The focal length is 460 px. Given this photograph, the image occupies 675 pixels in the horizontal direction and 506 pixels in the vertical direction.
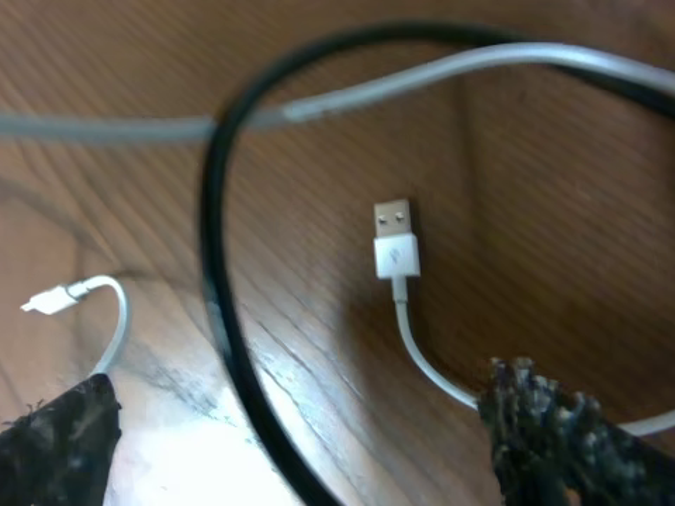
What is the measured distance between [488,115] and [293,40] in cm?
8.1

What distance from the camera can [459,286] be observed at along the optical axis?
155 millimetres

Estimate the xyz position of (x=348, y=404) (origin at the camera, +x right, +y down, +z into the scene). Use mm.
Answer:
(3, 51, 155)

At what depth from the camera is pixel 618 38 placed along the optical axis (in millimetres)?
157

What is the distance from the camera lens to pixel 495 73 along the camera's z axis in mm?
163

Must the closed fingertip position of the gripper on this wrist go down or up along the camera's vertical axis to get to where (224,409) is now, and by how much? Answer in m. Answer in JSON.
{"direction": "down", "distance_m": 0.023}

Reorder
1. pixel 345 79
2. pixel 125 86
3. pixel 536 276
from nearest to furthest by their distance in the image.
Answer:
pixel 536 276 → pixel 345 79 → pixel 125 86

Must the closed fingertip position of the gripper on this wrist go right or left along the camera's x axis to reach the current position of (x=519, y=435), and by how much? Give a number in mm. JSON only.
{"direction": "right", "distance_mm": 43}

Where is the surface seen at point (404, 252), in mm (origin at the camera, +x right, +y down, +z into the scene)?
(22, 0, 157)

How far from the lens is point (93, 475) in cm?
8.7

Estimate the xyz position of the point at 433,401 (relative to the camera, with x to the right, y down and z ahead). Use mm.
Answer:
(30, 48, 151)

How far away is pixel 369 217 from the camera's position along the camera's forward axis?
0.164 m

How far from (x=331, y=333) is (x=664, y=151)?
0.388ft

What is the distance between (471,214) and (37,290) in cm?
18.1

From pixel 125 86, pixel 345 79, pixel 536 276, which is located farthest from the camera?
pixel 125 86

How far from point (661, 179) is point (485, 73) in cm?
6.3

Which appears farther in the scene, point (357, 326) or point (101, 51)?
point (101, 51)

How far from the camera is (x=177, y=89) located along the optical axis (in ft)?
0.618

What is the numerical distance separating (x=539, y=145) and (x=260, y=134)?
99mm

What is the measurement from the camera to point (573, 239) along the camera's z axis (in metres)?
0.150

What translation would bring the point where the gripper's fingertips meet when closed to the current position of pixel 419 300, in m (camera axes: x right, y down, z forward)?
(0.037, -0.019, 0.062)

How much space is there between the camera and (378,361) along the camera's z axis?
6.12 inches

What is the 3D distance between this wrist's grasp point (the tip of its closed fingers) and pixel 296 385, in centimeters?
6.6

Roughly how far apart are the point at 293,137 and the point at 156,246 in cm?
7.0

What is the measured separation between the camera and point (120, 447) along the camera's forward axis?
0.552 feet

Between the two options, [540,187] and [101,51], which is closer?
[540,187]

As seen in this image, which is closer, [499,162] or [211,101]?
[499,162]
